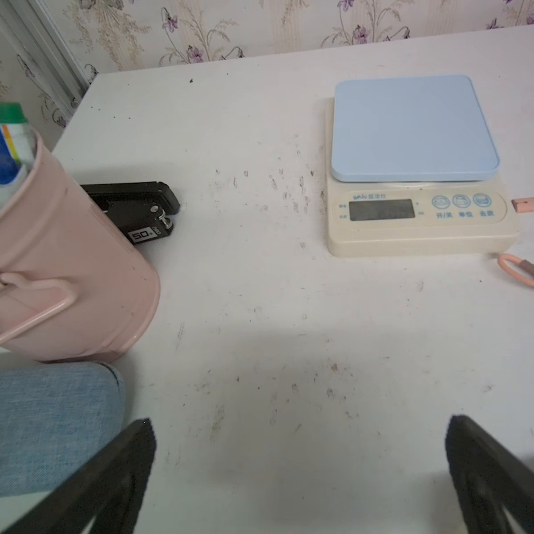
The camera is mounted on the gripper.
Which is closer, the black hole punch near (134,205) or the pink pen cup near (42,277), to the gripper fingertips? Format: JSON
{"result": "pink pen cup"}
